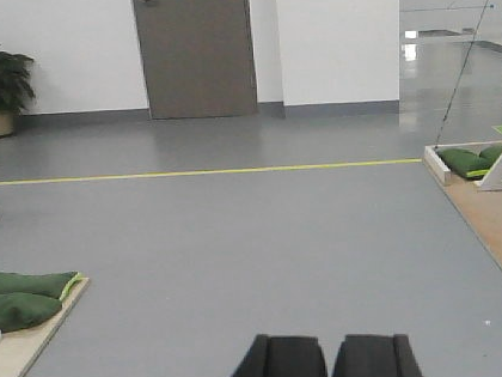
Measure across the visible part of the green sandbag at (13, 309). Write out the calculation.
Physical size: about 12.2 cm
Opposite edges: (13, 293), (14, 331)
Size in pixels = sqrt((14 - 13)^2 + (331 - 293)^2) = 38 px
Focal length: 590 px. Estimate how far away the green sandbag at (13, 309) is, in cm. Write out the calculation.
Distance = focal length * physical size / size in pixels = 590 * 12.2 / 38 = 189.4 cm
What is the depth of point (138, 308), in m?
2.019
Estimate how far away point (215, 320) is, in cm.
191.5
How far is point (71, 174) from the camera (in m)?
3.586
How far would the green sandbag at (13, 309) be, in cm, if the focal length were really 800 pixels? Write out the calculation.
Distance = focal length * physical size / size in pixels = 800 * 12.2 / 38 = 256.8 cm
